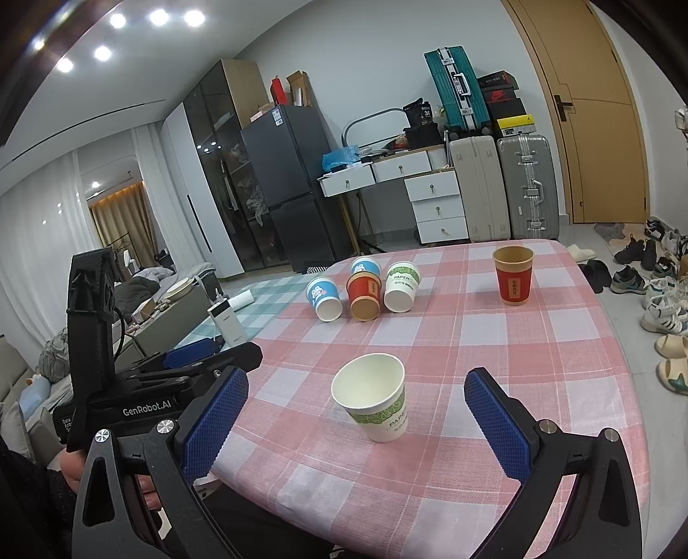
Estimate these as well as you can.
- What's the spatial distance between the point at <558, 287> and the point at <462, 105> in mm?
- 1698 mm
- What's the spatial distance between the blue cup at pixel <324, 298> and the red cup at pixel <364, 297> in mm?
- 86 mm
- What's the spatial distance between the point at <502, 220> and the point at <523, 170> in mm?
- 426 mm
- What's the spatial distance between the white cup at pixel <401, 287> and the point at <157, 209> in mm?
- 4022 mm
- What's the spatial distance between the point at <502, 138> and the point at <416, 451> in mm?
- 1904 mm
